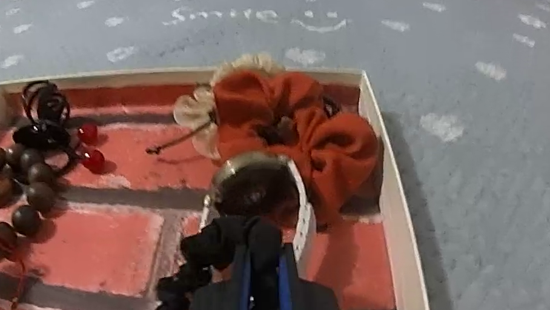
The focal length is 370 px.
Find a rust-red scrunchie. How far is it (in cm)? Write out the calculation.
Pixel: (333, 154)
Opposite edges: (215, 84), (364, 181)
Size in pixels = √((364 − 215)² + (181 − 84)²) = 178 px
Actual size ≈ 10.4 cm
Depth = focal length × actual size / size in pixels = 370 × 10.4 / 178 = 21.6 cm
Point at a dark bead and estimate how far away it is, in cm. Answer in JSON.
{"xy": [26, 219], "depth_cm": 19.3}
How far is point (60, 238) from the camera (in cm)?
19.9
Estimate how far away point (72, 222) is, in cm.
20.9
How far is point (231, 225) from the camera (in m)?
0.125
